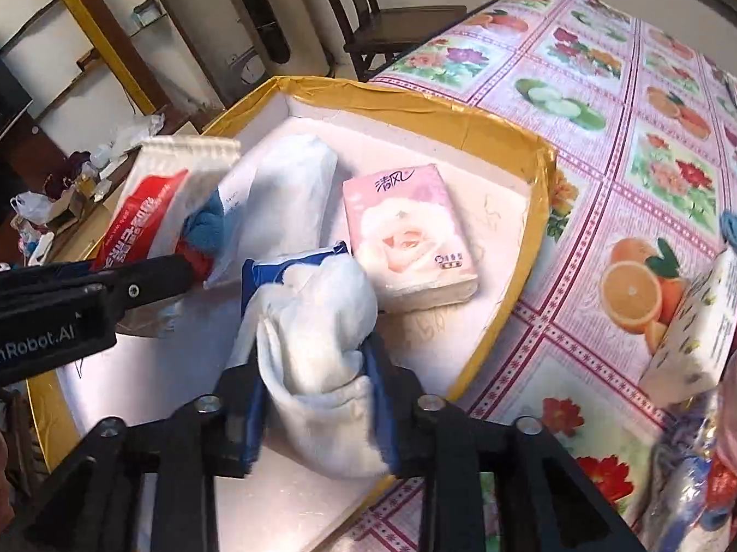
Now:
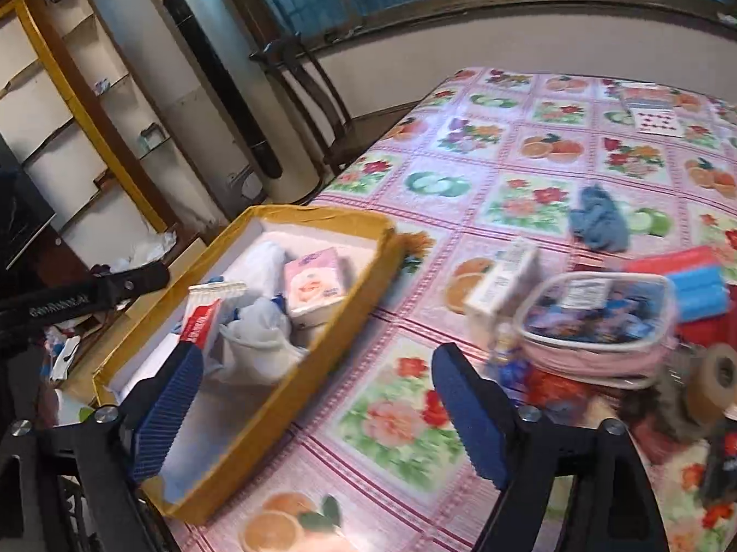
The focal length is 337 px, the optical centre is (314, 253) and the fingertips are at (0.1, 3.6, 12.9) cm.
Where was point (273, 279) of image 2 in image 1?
[319, 206]
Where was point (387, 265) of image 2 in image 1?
[545, 225]
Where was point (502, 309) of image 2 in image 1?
[722, 372]
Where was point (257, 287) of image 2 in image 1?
[287, 213]
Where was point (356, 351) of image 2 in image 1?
[486, 375]
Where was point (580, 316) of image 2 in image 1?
out of view
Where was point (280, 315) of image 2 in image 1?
[373, 310]
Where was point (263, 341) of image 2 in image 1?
[334, 399]
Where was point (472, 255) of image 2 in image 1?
[629, 232]
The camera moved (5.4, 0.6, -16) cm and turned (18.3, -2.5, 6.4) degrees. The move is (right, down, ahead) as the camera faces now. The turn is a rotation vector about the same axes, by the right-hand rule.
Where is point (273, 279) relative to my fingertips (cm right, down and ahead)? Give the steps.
In image 1: (319, 206)
Lens distortion: small
Corrected for the turn = (319, 206) rotated by (-18.3, 2.5, -6.4) degrees = (335, 313)
Disparity in x = 335 - 273 = 62 px
Pixels from centre = 335 - 314 = 21 px
Depth = (focal length · move right - pixels from centre · move ahead) / disparity = (337 · 5.4 - 21 · (-16)) / 62 = (1819.8 - (-336)) / 62 = 2155.8 / 62 = 34.8 cm
Right of the camera = (x - centre x) · depth / focal length = (273 - 314) · 34.8 / 337 = -4.2 cm
Down from the camera = (y - centre y) · depth / focal length = (279 - 253) · 34.8 / 337 = 2.7 cm
From the fingertips = (right, down, depth) - fingertips = (-4.2, 2.7, 34.8) - (0.1, 3.6, 12.9) = (-4.3, -0.9, 21.9) cm
Would the fingertips close on that exact spot? no
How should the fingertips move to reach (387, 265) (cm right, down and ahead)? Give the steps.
In image 1: (545, 225)
Lens distortion: too large to triangulate
Depth by eye ≈ 29.1 cm
Right of the camera = (x - centre x) · depth / focal length = (387 - 314) · 29.1 / 337 = 6.3 cm
Down from the camera = (y - centre y) · depth / focal length = (265 - 253) · 29.1 / 337 = 1.0 cm
From the fingertips = (right, down, depth) - fingertips = (6.3, 1.0, 29.1) - (0.1, 3.6, 12.9) = (6.2, -2.6, 16.2) cm
Would the fingertips close on that exact spot? no
